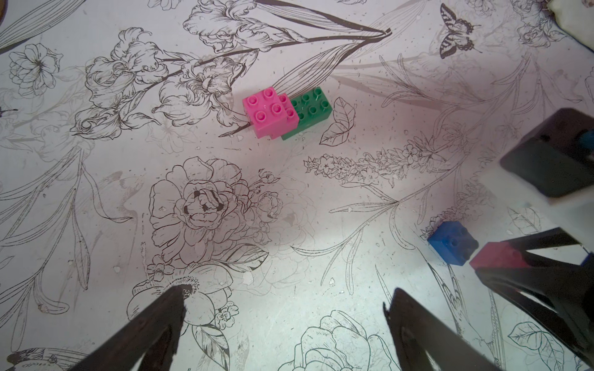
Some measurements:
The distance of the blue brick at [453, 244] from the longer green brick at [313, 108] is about 20 cm.
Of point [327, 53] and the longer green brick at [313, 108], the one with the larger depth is point [327, 53].
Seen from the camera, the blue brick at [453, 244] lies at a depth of 22 cm.
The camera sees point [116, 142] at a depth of 23 cm.
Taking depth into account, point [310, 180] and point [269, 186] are 5 cm apart.
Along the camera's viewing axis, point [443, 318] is 22 cm out.
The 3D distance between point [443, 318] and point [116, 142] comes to 40 cm.
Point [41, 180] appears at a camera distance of 21 cm.
